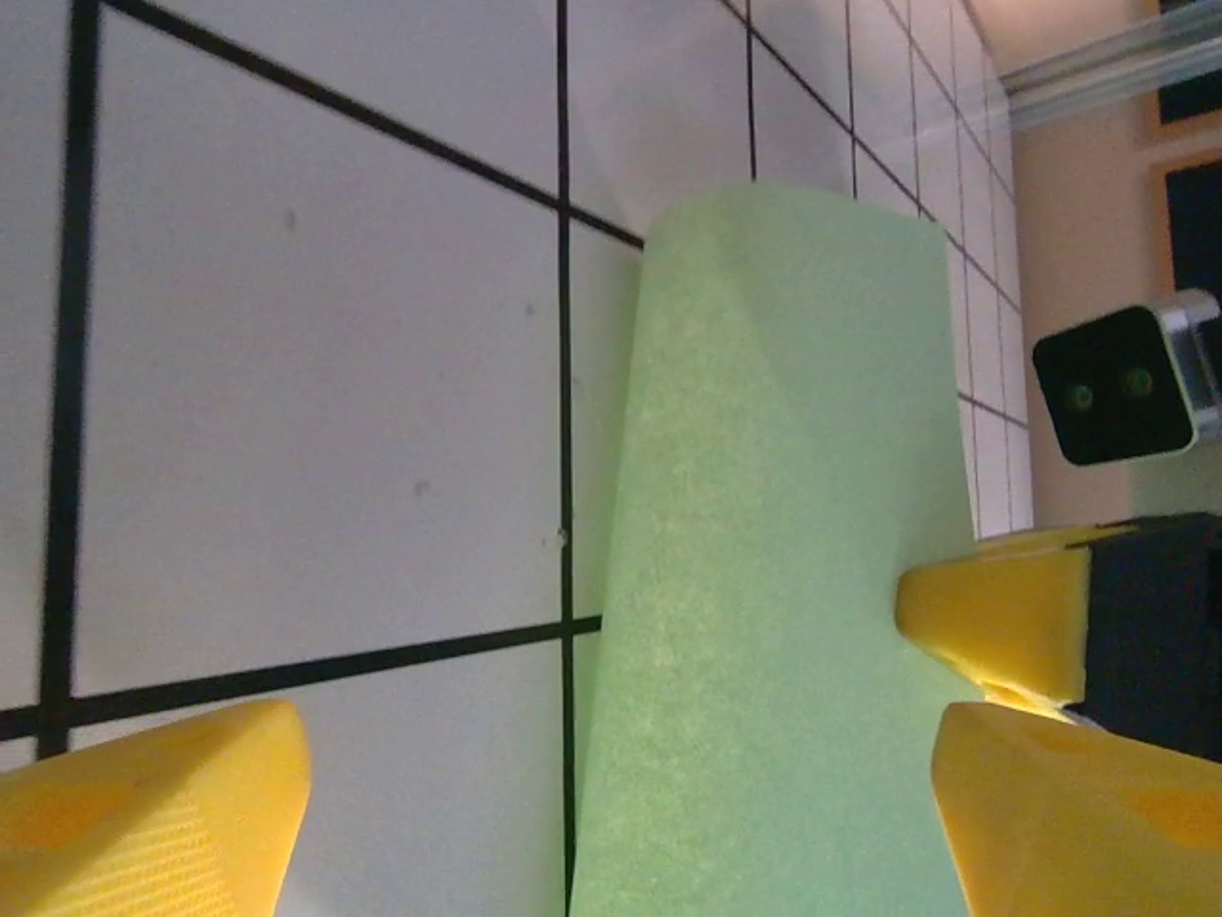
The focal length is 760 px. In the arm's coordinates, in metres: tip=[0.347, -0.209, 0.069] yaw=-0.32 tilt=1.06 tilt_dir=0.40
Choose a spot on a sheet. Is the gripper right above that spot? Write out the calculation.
Sheet: pixel (781, 533)
Where the gripper would land: (344, 693)
Error right in the picture ≈ 0.085 m
Error up in the picture ≈ 0.030 m
Picture right, in the arm's axes = (cos(yaw), sin(yaw)) = (cos(-0.32), sin(-0.32)) = (0.949, -0.315)
Picture up, in the arm's axes = (-sin(yaw), cos(yaw)) = (0.315, 0.949)
Move = error right * picture right + error up * picture up = 0.085 * (0.949, -0.315) + 0.030 * (0.315, 0.949) = (0.090, 0.002) m
New position = tip + move = (0.347, -0.209) + (0.090, 0.002) = (0.437, -0.207) m
Distance to move = sqrt(0.090^2 + 0.002^2) = 0.090 m
Lined up (within 0.02 m)? 0.090 >= 0.02, so no
